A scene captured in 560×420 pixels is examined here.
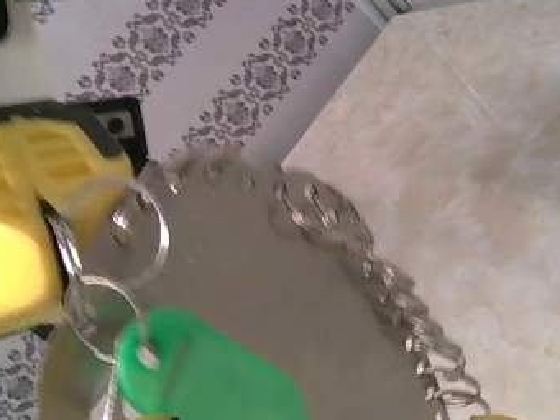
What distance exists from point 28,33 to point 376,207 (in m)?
0.406

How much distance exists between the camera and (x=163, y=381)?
131mm

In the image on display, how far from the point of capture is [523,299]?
38.2cm

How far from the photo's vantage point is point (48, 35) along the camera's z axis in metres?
0.722

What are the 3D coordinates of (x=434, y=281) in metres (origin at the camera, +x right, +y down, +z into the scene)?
(0.110, 0.051, 0.453)

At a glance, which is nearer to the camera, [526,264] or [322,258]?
[322,258]

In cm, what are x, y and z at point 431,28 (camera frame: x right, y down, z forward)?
(17.0, -20.4, 71.4)

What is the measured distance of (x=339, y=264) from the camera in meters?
0.154

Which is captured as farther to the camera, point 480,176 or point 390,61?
point 390,61

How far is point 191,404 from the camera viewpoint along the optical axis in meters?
0.133

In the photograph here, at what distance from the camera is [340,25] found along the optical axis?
2.794 ft

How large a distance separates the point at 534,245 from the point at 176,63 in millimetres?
514

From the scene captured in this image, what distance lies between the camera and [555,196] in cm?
41.3

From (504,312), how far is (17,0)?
0.312m

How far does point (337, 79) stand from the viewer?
858 millimetres

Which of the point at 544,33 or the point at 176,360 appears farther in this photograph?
the point at 544,33

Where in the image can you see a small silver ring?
(100,296)
